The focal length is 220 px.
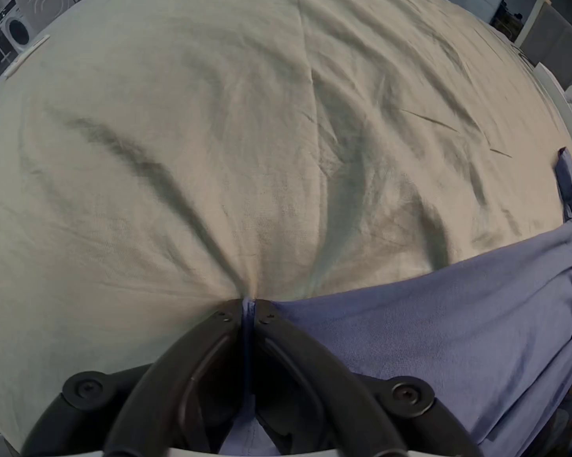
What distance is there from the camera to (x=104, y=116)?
0.344 feet

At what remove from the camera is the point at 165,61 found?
0.394ft

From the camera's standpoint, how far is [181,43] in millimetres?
122

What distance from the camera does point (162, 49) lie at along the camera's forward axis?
0.12 meters

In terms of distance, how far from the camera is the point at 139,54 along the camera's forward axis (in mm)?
114

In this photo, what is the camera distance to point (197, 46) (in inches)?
4.94

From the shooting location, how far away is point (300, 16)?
0.474 feet

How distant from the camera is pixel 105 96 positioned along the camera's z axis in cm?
10.5

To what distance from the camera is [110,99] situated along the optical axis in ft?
0.35
